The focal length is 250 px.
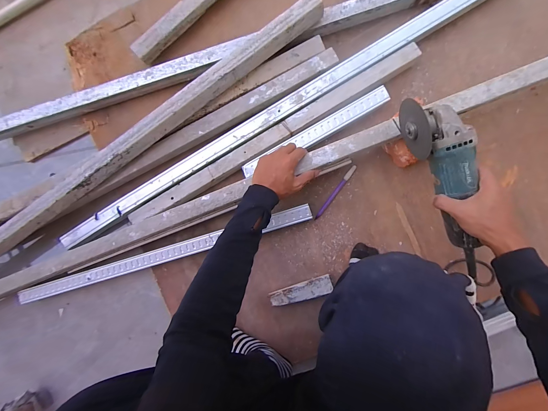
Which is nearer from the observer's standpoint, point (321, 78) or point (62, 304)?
point (321, 78)

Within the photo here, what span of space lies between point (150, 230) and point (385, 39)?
24.73 inches

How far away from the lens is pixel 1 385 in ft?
2.17

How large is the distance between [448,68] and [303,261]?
1.751ft

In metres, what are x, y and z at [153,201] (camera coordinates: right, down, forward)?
(-0.278, -0.009, 0.566)

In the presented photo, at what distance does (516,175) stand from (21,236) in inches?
43.86

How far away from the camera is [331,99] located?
521 millimetres

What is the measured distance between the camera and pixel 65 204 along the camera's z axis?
54.4cm

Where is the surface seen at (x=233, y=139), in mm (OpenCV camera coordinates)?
(-89, -145, 539)

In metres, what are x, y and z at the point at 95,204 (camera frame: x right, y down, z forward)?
(-0.491, -0.003, 0.674)

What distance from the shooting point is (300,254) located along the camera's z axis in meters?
0.58

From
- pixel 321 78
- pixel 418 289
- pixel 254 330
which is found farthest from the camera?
pixel 254 330

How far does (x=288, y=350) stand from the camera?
589 millimetres

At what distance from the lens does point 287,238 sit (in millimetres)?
584

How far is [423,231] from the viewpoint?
559mm

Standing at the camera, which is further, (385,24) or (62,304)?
(62,304)

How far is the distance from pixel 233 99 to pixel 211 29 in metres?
0.19

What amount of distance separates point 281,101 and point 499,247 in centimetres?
45.2

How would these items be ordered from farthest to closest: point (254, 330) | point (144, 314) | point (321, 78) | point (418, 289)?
point (144, 314)
point (254, 330)
point (321, 78)
point (418, 289)

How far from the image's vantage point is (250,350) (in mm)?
544

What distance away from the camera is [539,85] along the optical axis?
518mm

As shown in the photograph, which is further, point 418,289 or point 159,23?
point 159,23

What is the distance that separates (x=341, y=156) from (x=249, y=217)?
218mm
